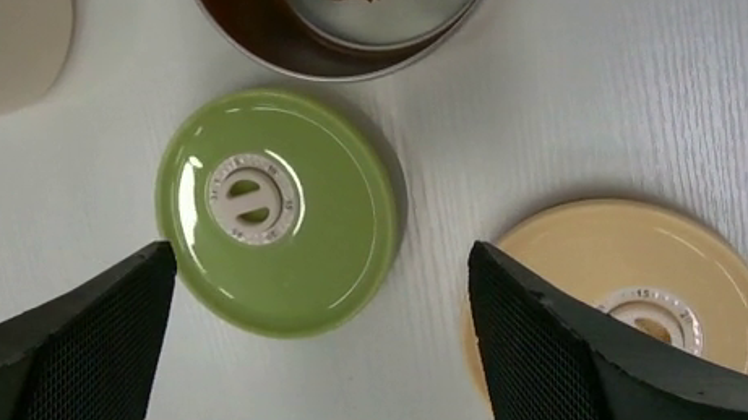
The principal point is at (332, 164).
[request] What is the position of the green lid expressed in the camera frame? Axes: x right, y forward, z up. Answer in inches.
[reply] (-1.0, 11.3, -0.8)
